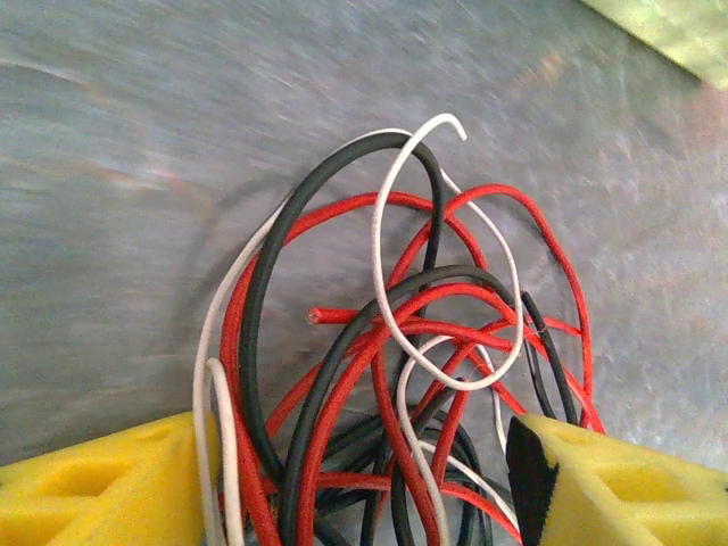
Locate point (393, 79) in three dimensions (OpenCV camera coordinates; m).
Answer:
(0.010, -0.055, 0.127)

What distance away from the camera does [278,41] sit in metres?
0.106

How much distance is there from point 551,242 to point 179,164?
0.137m

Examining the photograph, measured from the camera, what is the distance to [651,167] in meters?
0.229

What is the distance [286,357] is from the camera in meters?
0.107

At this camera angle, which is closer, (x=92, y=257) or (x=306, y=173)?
(x=92, y=257)

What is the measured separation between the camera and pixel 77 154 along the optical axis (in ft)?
0.269

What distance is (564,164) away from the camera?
0.180 metres

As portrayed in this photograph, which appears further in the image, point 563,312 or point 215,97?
point 563,312

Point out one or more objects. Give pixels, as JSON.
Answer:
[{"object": "cables", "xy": [341, 315]}]

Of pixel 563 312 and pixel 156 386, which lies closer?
pixel 156 386

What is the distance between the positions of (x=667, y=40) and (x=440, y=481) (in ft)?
0.796

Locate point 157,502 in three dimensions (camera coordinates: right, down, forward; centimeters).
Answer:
(-3.1, 3.5, 6.7)

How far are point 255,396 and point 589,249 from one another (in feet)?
0.532

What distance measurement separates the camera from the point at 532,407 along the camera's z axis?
0.168 metres

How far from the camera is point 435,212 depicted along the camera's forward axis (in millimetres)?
123

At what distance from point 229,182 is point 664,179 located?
24.2cm

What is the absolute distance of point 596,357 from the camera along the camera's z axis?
0.646ft
